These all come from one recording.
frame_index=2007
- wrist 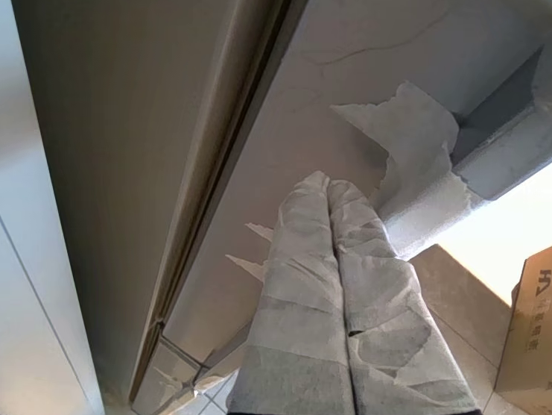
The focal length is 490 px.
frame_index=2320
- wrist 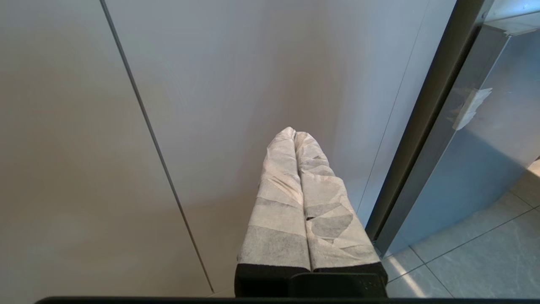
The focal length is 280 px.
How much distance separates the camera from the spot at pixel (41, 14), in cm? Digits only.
25

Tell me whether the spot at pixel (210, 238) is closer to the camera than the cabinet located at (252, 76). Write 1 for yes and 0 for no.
0

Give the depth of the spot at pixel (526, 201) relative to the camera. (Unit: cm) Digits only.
113

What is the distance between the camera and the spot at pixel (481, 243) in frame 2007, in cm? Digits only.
151

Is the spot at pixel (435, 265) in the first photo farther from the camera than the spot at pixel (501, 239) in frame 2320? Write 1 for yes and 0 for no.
1

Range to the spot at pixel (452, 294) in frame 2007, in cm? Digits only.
139

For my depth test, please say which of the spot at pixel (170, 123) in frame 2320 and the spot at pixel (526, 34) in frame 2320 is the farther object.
spot at pixel (526, 34) in frame 2320

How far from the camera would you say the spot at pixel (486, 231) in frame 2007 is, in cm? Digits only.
153

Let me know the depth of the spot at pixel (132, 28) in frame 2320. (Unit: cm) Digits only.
29

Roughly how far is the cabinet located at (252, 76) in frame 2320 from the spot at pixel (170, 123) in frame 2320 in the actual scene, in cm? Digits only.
13

